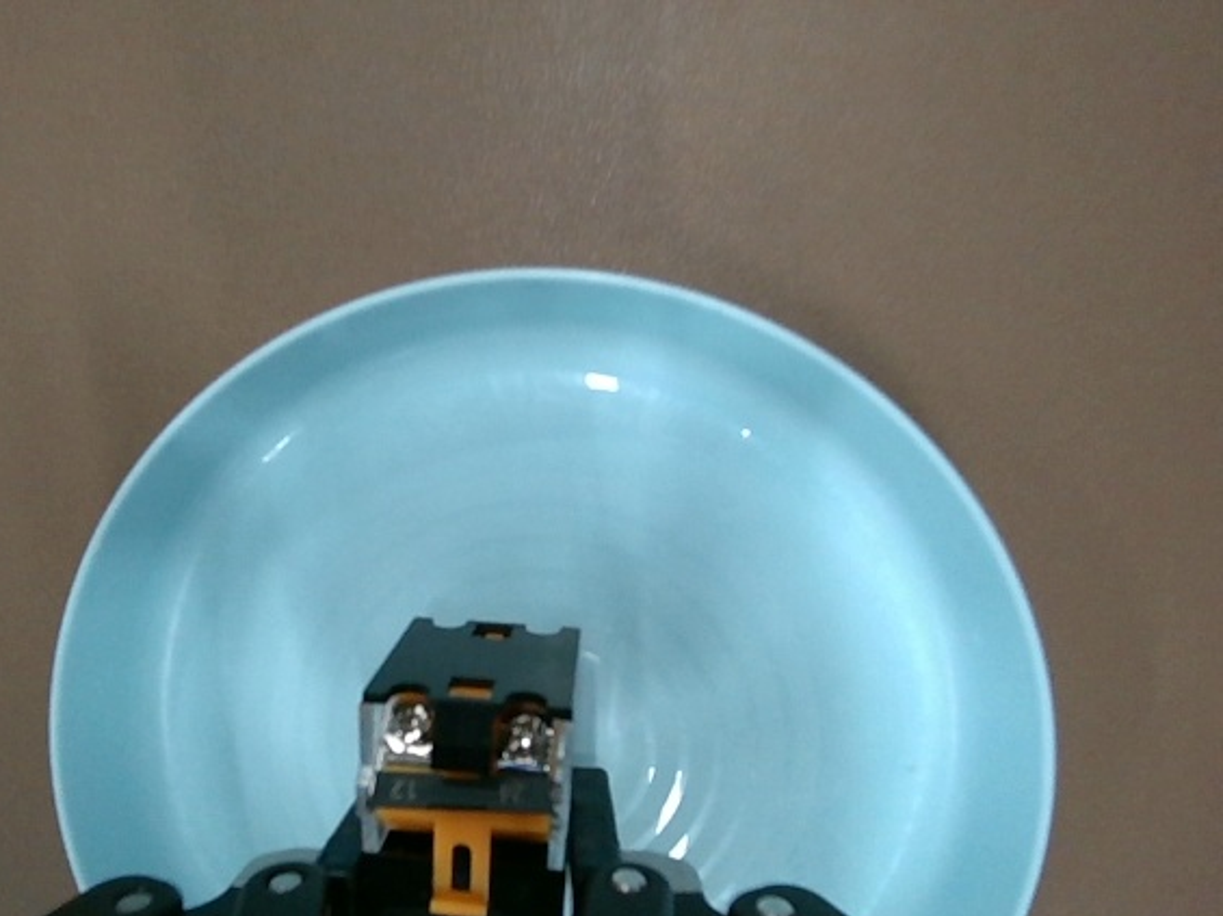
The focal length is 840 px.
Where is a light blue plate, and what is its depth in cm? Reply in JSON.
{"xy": [613, 455], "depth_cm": 16.0}
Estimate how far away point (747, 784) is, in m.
0.169
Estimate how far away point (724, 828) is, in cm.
17.1
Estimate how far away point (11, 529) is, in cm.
17.4
